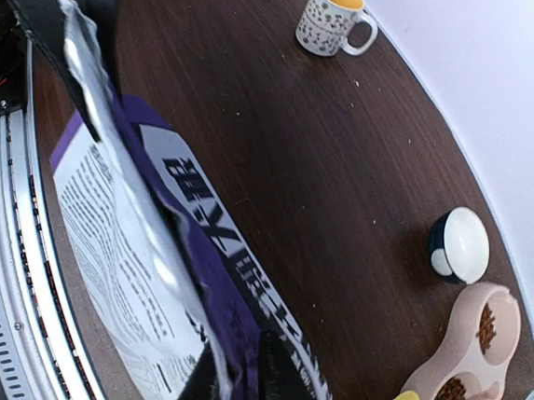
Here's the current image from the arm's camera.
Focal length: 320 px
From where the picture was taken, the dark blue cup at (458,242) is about 41 centimetres away.
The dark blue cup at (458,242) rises 7 centimetres from the tabletop.
